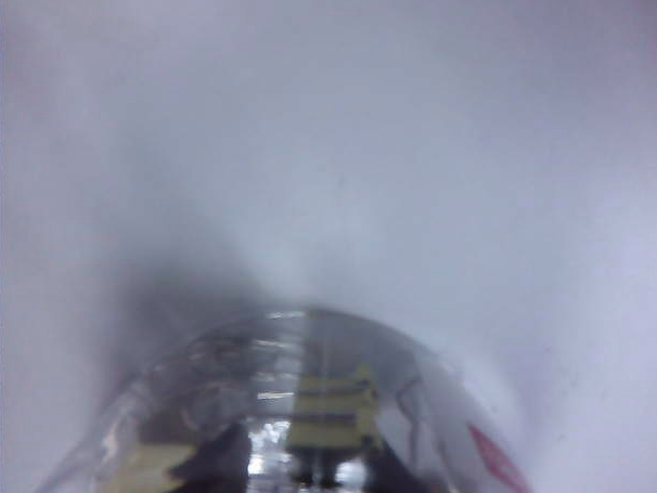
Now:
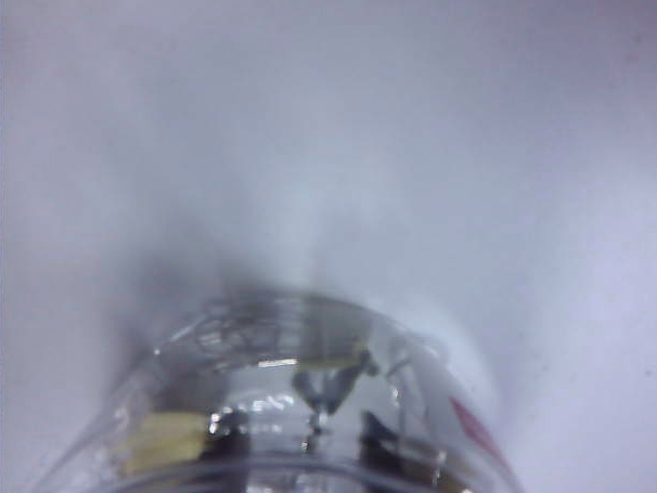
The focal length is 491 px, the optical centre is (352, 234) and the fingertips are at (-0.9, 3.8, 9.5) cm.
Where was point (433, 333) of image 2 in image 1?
[447, 348]
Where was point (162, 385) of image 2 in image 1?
[151, 411]
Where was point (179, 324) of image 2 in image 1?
[170, 344]
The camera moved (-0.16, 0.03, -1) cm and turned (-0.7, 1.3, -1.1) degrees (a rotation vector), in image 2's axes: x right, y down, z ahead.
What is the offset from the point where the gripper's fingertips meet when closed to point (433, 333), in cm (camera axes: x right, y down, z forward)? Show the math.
Same point in image 1: (447, 348)
Lens distortion: small
Corrected for the turn = (447, 348) rotated by (0.7, -1.3, 1.1) degrees = (433, 343)
Disparity in y = 343 - 333 = 10 px
Pixels from centre = 343 - 234 = 109 px
Depth = (focal length × move down - pixels from centre × move ahead) / disparity = (491 × 0.03 - 109 × (-1)) / 10 = (14.73 - (-109)) / 10 = 123.73 / 10 = 12.4 cm
Right of the camera = (x - centre x) × depth / focal length = (433 - 352) × 12.4 / 491 = 2.0 cm
Down from the camera = (y - centre y) × depth / focal length = (333 - 234) × 12.4 / 491 = 2.5 cm
Offset = (right, down, depth) - fingertips = (2.0, 2.5, 12.4) - (-0.9, 3.8, 9.5) = (2.9, -1.3, 2.9) cm
Between the fingers? no
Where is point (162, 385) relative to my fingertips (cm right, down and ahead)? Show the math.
Same point in image 1: (151, 411)
Lens distortion: small
Corrected for the turn = (151, 411) rotated by (0.7, -1.3, 1.1) degrees = (135, 402)
Disparity in x = 135 - 162 = -27 px
Pixels from centre = 135 - 352 = -217 px
Depth = (focal length × move right - pixels from centre × move ahead) / disparity = (491 × (-0.16) - (-217) × (-1)) / (-27) = (-78.56 - 217) / (-27) = -295.56 / (-27) = 10.9 cm
Right of the camera = (x - centre x) × depth / focal length = (162 - 352) × 10.9 / 491 = -4.2 cm
Down from the camera = (y - centre y) × depth / focal length = (385 - 234) × 10.9 / 491 = 3.4 cm
Offset = (right, down, depth) - fingertips = (-4.2, 3.4, 10.9) - (-0.9, 3.8, 9.5) = (-3.3, -0.4, 1.4) cm
Between the fingers? maybe
